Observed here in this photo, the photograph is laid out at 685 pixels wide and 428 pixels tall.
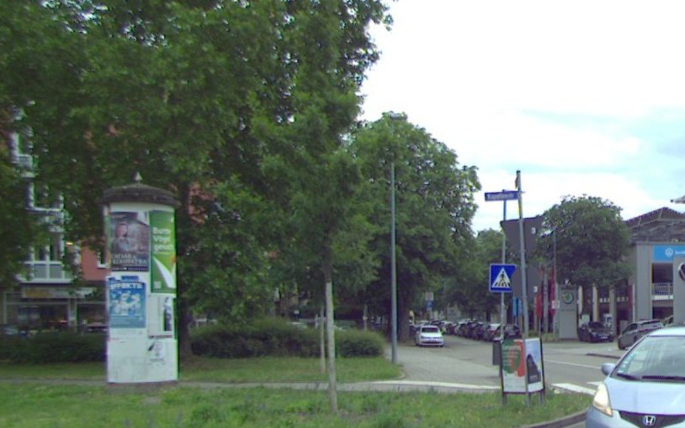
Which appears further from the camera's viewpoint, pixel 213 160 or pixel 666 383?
pixel 213 160

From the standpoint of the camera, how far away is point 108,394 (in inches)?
728

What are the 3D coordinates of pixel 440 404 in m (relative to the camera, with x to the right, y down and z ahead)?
(1.68, 3.15, 14.65)

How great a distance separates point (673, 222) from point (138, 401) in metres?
62.7

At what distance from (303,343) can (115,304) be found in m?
16.9

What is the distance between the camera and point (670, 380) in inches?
330

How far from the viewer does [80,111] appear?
77.5 feet

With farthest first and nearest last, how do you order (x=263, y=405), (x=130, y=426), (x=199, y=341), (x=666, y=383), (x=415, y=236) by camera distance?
(x=415, y=236) → (x=199, y=341) → (x=263, y=405) → (x=130, y=426) → (x=666, y=383)

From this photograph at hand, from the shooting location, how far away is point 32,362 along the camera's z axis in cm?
3159

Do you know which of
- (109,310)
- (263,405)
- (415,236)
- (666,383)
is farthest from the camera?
(415,236)

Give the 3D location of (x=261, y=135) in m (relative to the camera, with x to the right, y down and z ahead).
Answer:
(-1.12, -1.09, 13.34)

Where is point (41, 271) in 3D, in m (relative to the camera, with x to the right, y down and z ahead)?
(-16.21, 3.29, 51.91)

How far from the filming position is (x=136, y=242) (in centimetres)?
1882

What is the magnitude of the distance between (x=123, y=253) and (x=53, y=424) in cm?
585

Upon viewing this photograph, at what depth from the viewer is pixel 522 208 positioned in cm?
1419

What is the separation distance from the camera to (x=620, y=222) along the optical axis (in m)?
61.5

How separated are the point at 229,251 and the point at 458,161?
130 ft

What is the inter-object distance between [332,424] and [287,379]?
11.1 m

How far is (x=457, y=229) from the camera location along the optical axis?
218ft

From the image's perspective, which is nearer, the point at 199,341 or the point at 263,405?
the point at 263,405

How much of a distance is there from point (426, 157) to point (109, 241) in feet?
161

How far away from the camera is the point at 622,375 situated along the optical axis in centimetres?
888

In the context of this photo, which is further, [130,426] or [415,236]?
[415,236]
